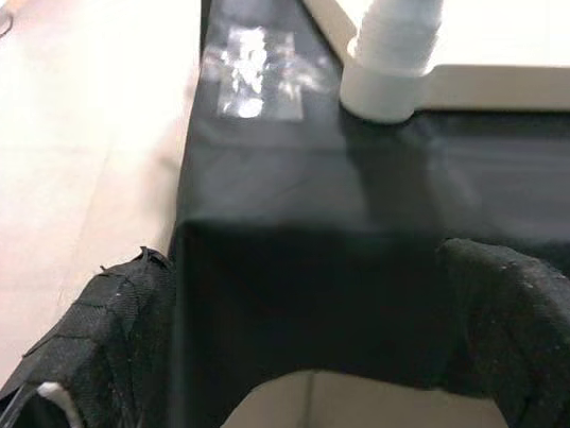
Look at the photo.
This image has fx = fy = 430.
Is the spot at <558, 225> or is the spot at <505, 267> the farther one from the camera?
the spot at <558, 225>
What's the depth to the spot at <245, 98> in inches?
around 12.2 in
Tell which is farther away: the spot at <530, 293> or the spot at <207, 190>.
the spot at <207, 190>
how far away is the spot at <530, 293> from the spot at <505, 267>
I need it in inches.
around 0.4 in
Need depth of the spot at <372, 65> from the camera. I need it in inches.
around 10.8 in
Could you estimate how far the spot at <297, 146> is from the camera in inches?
around 10.7 in
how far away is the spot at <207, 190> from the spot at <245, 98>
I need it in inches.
around 4.2 in
